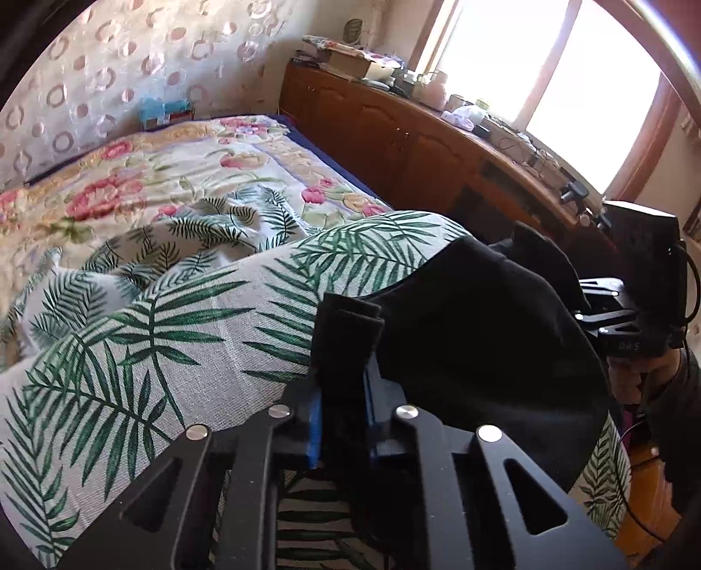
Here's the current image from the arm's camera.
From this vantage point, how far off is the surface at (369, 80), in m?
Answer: 1.127 metres
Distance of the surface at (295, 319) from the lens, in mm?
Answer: 141 millimetres
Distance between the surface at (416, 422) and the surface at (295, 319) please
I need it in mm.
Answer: 88 millimetres
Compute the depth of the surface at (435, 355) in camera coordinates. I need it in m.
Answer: 0.137 metres
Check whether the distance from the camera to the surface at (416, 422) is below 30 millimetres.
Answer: no
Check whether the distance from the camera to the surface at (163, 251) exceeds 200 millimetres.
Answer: yes
